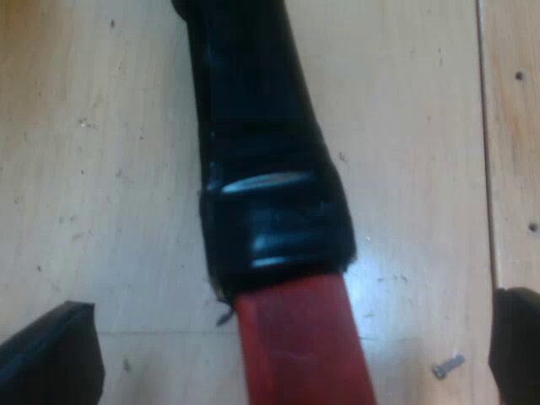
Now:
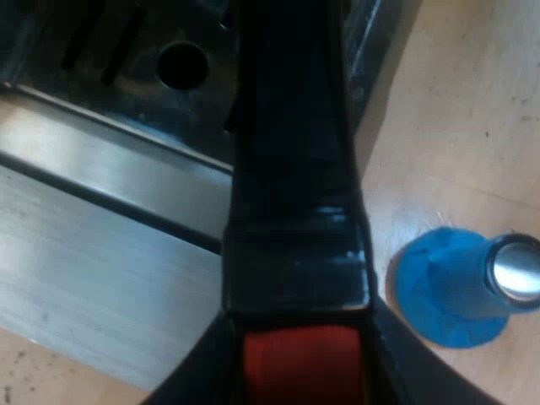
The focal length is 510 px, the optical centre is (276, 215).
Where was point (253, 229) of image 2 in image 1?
moved
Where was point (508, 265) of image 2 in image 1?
out of view
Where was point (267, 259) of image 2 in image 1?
moved
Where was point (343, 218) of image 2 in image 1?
moved
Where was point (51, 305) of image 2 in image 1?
out of view
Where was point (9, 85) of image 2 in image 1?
out of view
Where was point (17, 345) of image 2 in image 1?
out of view
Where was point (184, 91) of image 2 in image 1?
out of view
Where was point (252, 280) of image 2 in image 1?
moved
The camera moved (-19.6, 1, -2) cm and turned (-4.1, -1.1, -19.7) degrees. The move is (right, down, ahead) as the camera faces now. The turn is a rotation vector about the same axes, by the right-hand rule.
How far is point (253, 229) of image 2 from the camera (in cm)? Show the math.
Same point in image 1: it moved, so can't triangulate
Depth by eye ≈ 9.2 cm
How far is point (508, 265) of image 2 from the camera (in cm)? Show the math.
Same point in image 1: out of view, so can't triangulate
Depth by eye ≈ 16.1 cm
